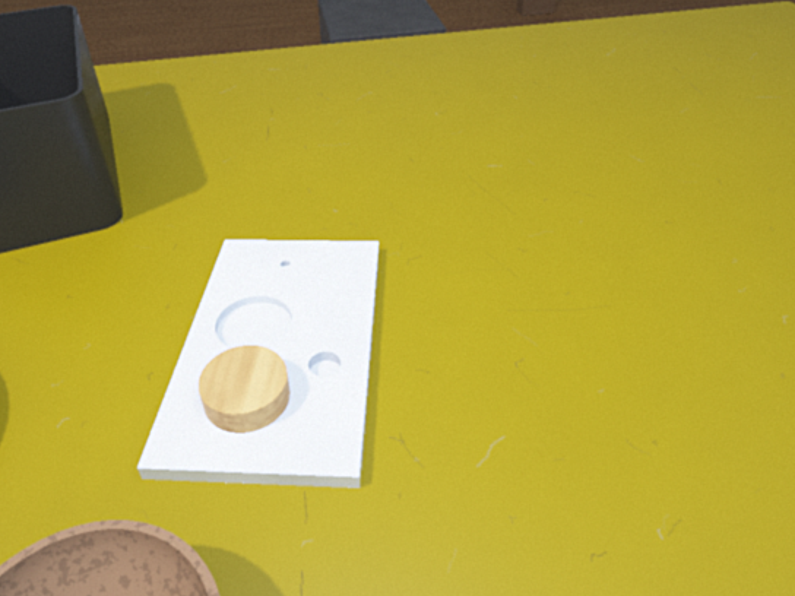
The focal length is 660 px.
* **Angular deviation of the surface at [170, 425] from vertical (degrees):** 90 degrees
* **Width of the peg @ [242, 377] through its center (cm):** 4 cm
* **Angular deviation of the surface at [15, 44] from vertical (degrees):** 0 degrees
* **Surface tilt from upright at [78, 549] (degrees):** 25 degrees
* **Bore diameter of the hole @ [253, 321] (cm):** 4 cm
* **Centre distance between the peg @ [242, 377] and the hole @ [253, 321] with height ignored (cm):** 5 cm
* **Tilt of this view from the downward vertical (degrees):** 47 degrees
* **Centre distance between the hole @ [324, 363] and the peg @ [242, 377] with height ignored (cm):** 4 cm
